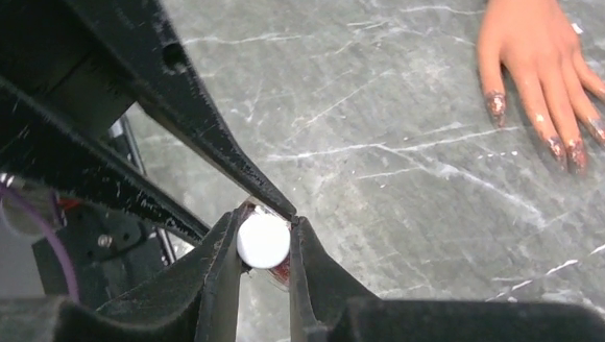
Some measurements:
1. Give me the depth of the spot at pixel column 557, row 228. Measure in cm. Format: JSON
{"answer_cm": 39.0}
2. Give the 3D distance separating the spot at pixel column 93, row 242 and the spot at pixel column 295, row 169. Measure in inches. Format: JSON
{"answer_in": 8.2}
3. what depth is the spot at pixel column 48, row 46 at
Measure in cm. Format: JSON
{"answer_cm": 11.6}
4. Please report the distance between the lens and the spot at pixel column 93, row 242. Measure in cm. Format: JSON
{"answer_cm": 42.8}
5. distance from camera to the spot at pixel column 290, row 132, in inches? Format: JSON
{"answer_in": 17.5}
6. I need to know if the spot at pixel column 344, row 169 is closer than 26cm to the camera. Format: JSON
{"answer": false}
